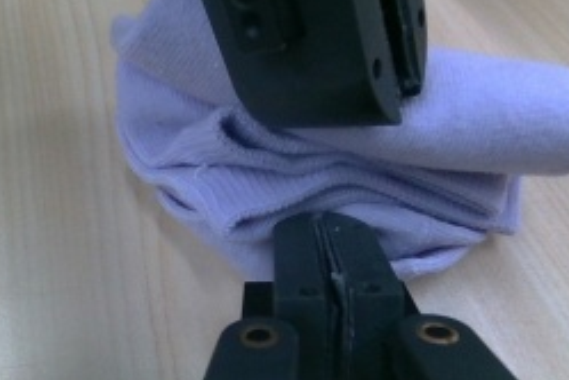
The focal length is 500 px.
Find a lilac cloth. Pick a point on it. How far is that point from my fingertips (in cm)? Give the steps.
Where the fingertips would meet: at (312, 255), depth ≈ 11.2 cm
Lilac cloth: at (508, 117), depth ≈ 8.2 cm
Ahead = object depth - fingertip depth = 8.2 - 11.2 = -3.0 cm
Right of the fingertips ≈ 3.0 cm
Down from the fingertips ≈ -2.4 cm
Total distance = sqrt(ahead^2 + right^2 + down^2) = sqrt((-3.0)^2 + 3.0^2 + (-2.4)^2) = 4.9 cm
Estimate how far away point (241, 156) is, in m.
0.089
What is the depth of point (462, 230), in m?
0.101
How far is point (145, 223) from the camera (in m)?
0.126
